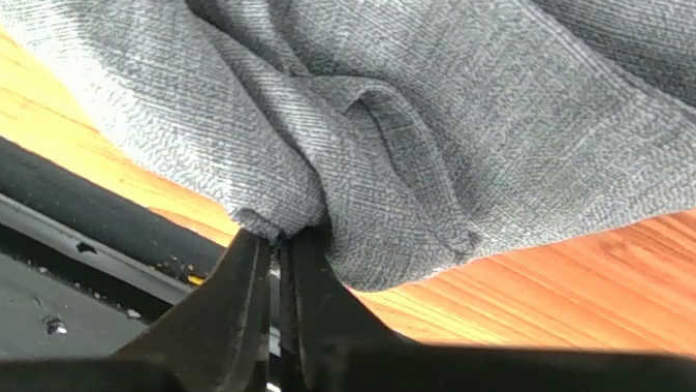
**What's the range from the camera to the spot at pixel column 294, row 196 (centimeters)?**
12.3

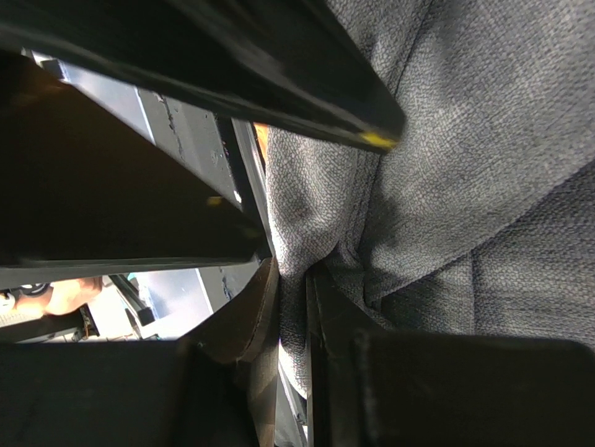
**What's the range from the camera to the spot at pixel column 553, row 238 (centimeters)?**
9.3

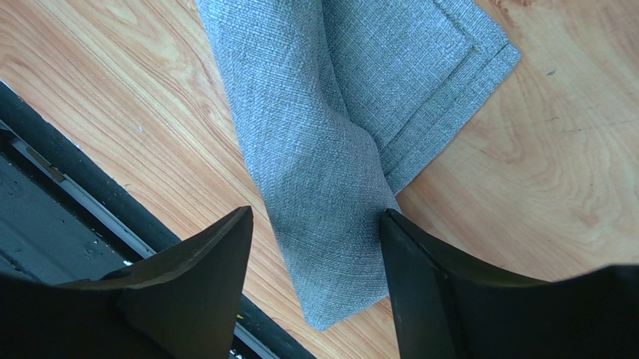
**What's the range from the camera to the spot at pixel column 607, row 183 (centimeters)?**
14.8

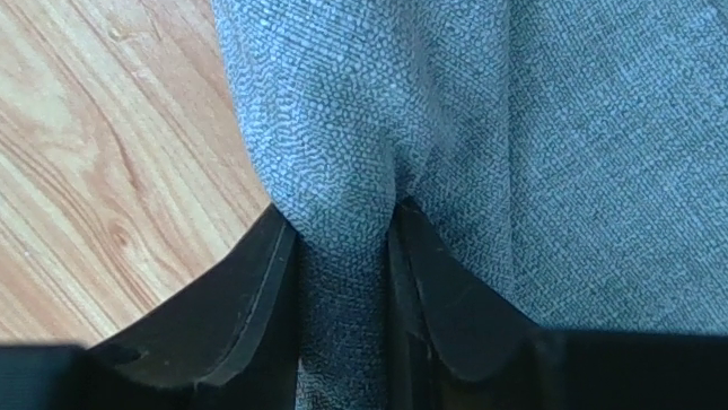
**What's the range from the camera to the spot at pixel column 205, row 193 (centimeters)?**
16.3

